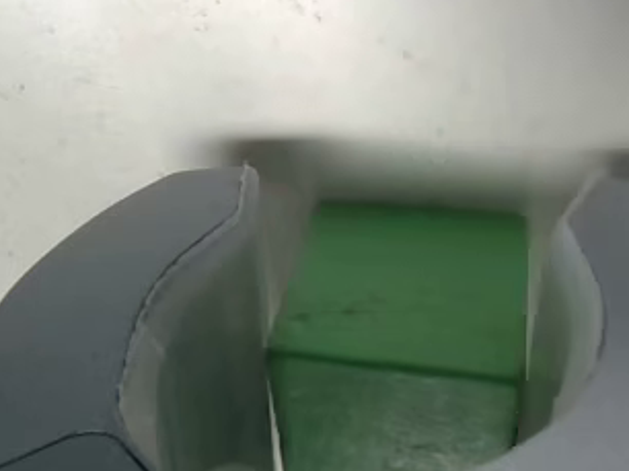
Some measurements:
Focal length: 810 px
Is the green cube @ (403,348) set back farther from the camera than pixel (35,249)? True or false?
False.

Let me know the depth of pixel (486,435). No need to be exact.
The camera is 122 mm from pixel (486,435).

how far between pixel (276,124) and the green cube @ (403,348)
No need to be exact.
Around 50 mm.

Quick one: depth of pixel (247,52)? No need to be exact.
Maybe 139 mm.

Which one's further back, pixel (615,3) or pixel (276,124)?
Pixel (276,124) is the farther one.

